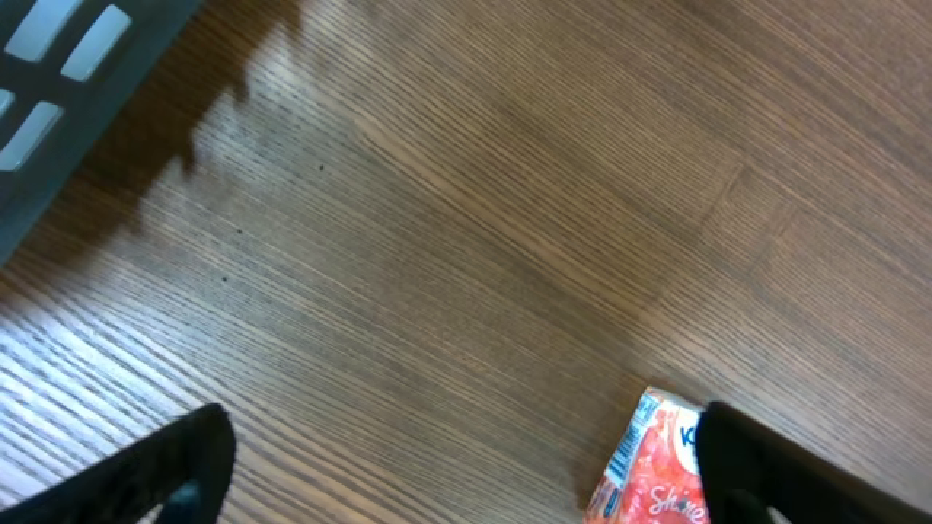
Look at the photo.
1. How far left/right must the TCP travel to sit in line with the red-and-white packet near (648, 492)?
right 8.0 centimeters
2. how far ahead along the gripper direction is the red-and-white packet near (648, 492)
7.0 centimeters
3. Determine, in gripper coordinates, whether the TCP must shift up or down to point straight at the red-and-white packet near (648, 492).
down
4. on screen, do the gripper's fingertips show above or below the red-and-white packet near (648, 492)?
above
